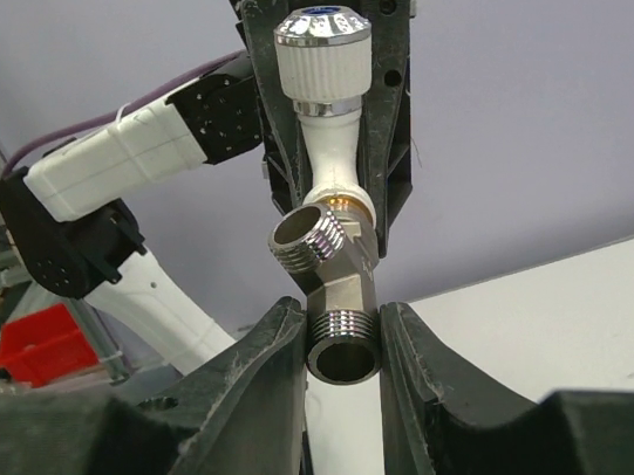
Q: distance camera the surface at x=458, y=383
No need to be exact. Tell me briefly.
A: The distance between the lens and the surface at x=458, y=383 is 0.08 meters.
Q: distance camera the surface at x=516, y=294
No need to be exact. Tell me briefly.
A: The distance between the lens and the surface at x=516, y=294 is 0.81 meters.
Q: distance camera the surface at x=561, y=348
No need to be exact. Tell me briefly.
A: The distance between the lens and the surface at x=561, y=348 is 0.69 meters.
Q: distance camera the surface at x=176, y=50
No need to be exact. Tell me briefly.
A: The distance between the lens and the surface at x=176, y=50 is 0.64 meters.
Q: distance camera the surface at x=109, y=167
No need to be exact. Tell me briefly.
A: The distance between the lens and the surface at x=109, y=167 is 0.42 meters.
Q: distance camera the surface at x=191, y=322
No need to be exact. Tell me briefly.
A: The distance between the lens and the surface at x=191, y=322 is 0.54 meters.
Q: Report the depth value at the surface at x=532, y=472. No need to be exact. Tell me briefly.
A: The surface at x=532, y=472 sits 0.04 meters from the camera.
